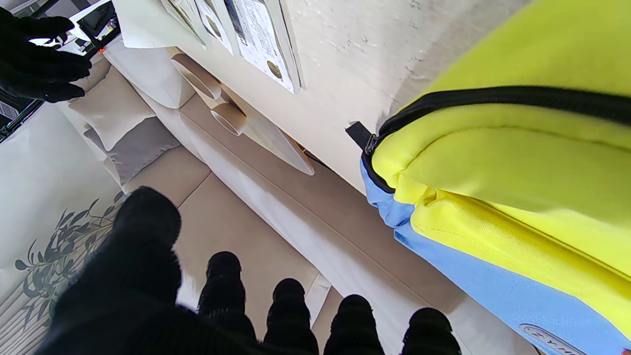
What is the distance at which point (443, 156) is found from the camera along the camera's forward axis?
5.17 inches

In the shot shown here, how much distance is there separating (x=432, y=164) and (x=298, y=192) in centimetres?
46.2

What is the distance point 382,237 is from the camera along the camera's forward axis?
519mm

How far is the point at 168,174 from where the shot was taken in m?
0.71

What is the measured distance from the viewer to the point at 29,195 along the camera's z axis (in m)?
0.71

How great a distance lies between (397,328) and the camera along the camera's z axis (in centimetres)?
47.0

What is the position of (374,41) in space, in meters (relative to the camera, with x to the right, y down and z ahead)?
(0.052, -0.102, 0.193)

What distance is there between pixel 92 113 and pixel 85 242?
1.296ft

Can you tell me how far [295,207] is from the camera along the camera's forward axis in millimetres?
580

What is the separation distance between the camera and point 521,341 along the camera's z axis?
0.44m

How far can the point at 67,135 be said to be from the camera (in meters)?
0.78

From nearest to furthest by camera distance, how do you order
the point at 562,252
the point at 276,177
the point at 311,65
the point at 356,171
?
the point at 562,252
the point at 311,65
the point at 356,171
the point at 276,177

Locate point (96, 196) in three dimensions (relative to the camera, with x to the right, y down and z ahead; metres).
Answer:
(-0.535, 0.036, 0.699)

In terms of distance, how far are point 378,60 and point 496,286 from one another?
196mm

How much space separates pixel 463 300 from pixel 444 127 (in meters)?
0.46

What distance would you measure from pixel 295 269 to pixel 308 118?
31.0 cm

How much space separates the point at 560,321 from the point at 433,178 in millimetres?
136

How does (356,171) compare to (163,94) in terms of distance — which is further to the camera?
(163,94)

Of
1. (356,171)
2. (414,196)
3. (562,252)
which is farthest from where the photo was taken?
(356,171)

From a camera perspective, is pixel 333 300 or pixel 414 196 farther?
pixel 333 300

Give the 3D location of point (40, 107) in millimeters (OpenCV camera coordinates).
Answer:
(-805, -234, 813)

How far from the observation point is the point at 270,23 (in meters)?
0.25

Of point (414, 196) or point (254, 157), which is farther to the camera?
point (254, 157)
